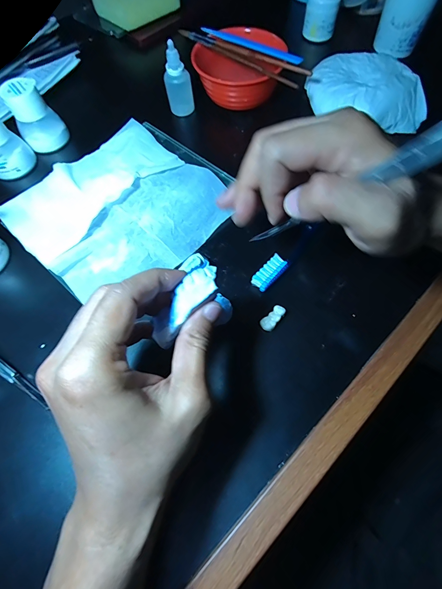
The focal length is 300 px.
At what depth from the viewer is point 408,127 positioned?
0.343m

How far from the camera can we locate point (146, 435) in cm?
15.1

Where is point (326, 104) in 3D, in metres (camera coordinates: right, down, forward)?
(0.122, -0.218, 0.340)

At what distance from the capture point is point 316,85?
0.352m

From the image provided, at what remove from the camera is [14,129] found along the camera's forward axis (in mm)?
353

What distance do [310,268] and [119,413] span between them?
8.23 inches

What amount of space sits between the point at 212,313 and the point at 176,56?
1.034ft

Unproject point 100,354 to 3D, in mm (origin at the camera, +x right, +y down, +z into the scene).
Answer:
(-56, 28, 144)

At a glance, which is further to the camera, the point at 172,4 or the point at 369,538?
the point at 172,4

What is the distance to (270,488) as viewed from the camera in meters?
0.213

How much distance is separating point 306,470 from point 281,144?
0.217 metres

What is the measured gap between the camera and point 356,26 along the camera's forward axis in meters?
0.455

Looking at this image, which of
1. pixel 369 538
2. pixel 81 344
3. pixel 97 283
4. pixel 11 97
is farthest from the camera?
pixel 369 538

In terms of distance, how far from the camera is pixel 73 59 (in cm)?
42.0

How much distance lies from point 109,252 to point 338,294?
217 mm

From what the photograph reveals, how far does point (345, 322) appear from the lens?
26.3 cm

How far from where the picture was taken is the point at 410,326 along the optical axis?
255mm

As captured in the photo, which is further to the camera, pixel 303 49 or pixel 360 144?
pixel 303 49

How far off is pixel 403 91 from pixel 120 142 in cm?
31.8

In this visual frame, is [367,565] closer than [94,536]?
No

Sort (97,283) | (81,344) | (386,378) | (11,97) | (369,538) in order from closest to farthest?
(81,344) → (386,378) → (97,283) → (11,97) → (369,538)

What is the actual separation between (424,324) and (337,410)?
11.0cm

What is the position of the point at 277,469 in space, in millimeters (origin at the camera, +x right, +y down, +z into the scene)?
(42, 127, 221)
